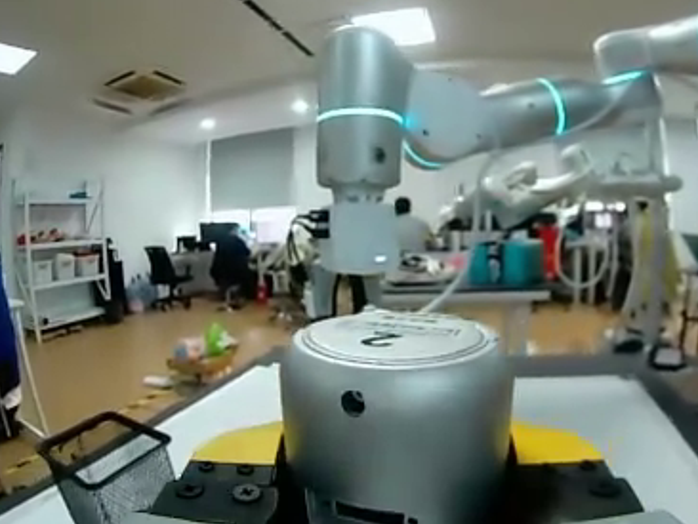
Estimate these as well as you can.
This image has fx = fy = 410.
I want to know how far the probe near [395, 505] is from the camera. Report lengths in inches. Estimated at 2.7 inches.
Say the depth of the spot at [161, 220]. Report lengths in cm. Maybe 529.1 centimetres.
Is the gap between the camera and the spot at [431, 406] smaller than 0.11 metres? Yes
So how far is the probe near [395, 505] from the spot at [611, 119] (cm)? Somewhere around 65.4 centimetres.
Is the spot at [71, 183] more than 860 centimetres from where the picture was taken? No
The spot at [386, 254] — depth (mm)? 431 millimetres or so.
